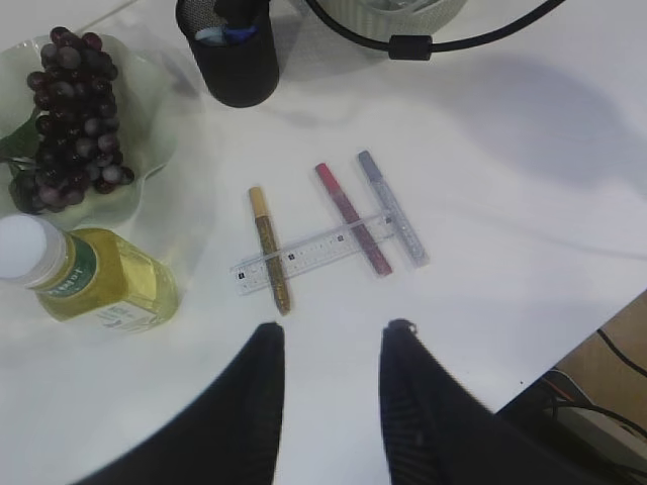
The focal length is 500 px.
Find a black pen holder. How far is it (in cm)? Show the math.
Pixel: (241, 71)
Edge pixels: (194, 56), (273, 44)
Size in the image = sqrt((273 - 194)**2 + (56 - 44)**2) = 80 px
Actual size ~ 7.4 cm
Distance = focal length * actual size / size in the image = 500 * 7.4 / 80 = 46.2 cm
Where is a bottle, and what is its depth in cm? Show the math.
Pixel: (91, 278)
Edge pixels: (78, 322), (95, 229)
Size in the image = sqrt((95 - 78)**2 + (322 - 229)**2) = 95 px
Actual size ~ 6.6 cm
Distance = focal length * actual size / size in the image = 500 * 6.6 / 95 = 34.7 cm
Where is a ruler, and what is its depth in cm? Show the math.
Pixel: (321, 250)
Edge pixels: (235, 281), (394, 224)
Size in the image = sqrt((394 - 235)**2 + (281 - 224)**2) = 169 px
Actual size ~ 16.3 cm
Distance = focal length * actual size / size in the image = 500 * 16.3 / 169 = 48.2 cm
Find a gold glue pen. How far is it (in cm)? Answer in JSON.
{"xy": [264, 224], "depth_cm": 48.3}
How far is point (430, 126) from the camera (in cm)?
52.1
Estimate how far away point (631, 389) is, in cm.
108.0
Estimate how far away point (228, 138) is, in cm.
52.1
